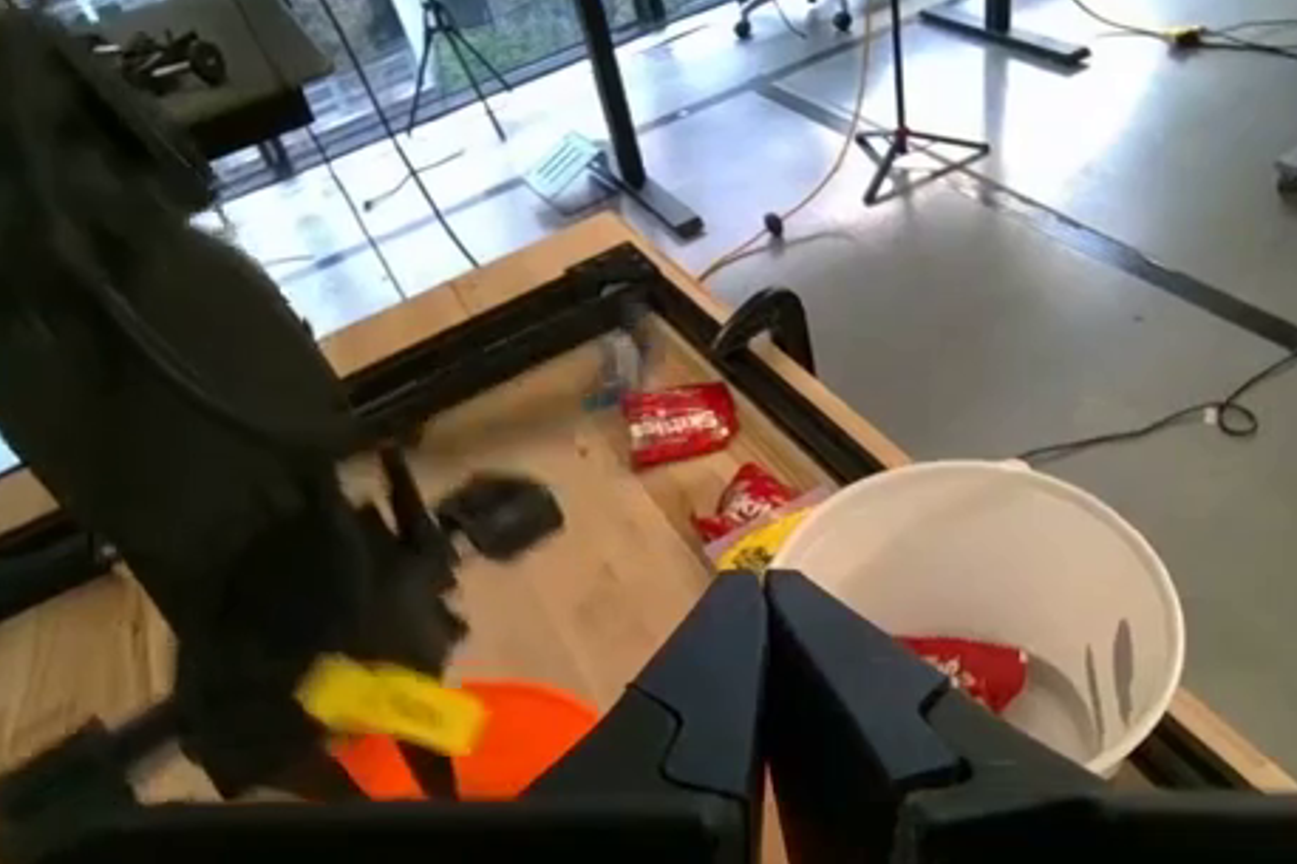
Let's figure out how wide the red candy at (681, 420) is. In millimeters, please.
70
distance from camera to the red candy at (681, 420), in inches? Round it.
24
